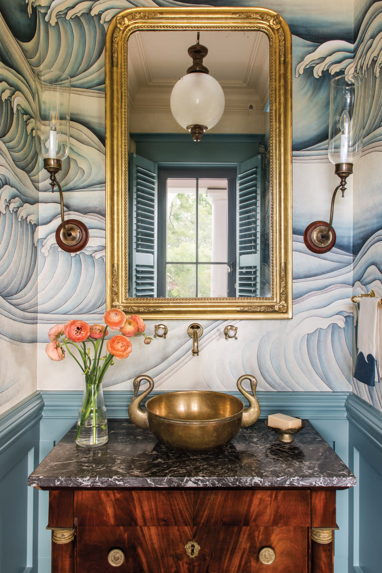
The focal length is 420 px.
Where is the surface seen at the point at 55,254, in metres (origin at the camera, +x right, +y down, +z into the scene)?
(-0.53, -0.13, 1.66)

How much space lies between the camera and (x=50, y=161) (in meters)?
1.46

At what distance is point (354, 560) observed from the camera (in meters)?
1.60

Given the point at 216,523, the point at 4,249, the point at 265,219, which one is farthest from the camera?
the point at 265,219

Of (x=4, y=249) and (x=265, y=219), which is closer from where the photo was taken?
(x=4, y=249)

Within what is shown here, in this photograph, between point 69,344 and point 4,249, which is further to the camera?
point 69,344

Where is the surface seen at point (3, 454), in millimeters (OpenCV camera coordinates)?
(-588, 528, 1328)

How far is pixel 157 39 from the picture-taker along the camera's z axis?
1.61m

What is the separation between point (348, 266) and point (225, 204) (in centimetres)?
55

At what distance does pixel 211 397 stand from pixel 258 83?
1.20 metres

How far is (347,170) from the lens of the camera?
4.80 feet

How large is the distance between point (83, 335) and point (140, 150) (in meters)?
0.77

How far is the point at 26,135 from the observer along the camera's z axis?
4.98 ft

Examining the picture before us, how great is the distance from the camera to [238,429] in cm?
129

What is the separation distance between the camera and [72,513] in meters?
1.15

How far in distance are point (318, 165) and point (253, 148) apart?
0.27 metres

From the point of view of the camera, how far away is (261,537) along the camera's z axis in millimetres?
1160

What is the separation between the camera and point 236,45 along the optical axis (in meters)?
1.61

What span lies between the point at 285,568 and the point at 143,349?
849 mm

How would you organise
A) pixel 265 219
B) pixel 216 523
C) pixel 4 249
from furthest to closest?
pixel 265 219 → pixel 4 249 → pixel 216 523

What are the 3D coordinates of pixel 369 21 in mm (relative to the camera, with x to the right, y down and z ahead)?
(648, -964, 1507)

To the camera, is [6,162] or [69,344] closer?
[6,162]

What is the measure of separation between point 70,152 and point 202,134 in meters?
0.53
